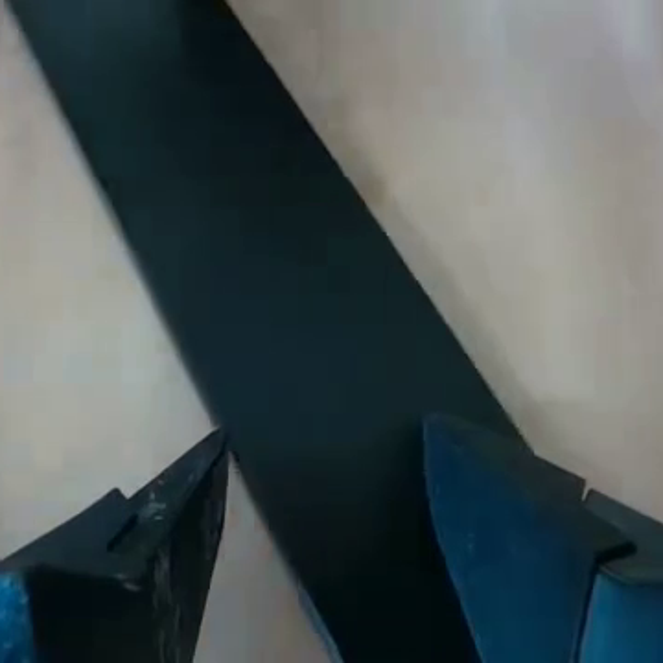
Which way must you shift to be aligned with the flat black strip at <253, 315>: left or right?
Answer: The flat black strip at <253, 315> lies to the gripper's left.
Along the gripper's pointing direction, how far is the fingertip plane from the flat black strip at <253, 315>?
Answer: In the pointing direction, the distance still to close between the jaws and the flat black strip at <253, 315> is 22 mm.
